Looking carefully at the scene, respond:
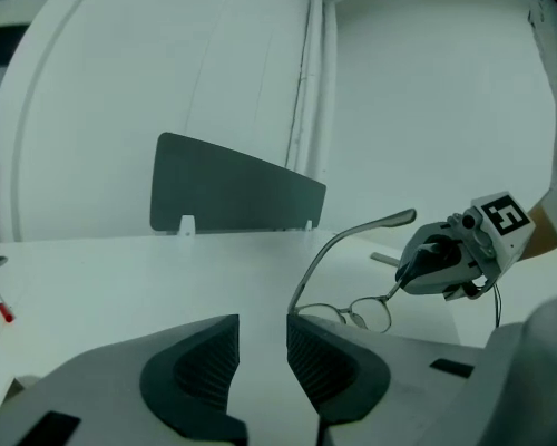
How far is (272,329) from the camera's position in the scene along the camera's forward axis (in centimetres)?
16.5

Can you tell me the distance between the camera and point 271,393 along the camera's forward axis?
0.301 feet

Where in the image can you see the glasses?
(359,313)

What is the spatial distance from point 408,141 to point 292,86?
0.689 meters

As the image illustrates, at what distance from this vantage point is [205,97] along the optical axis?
1.584 feet

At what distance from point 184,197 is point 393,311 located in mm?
516

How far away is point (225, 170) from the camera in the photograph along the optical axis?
0.471m

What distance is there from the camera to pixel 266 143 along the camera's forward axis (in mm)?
741

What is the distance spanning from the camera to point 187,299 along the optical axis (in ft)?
0.603

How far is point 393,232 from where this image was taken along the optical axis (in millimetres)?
851

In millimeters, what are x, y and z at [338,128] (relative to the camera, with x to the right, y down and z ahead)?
(377, -592, 972)

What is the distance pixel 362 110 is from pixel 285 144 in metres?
0.552

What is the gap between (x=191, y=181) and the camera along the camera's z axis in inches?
15.85

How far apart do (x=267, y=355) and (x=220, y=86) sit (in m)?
0.759

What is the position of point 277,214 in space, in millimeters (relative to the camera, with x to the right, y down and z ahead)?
(-2, -35, 692)

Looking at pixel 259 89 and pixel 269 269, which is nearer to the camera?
pixel 269 269

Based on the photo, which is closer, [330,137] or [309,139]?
[309,139]

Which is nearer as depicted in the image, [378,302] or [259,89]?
[378,302]
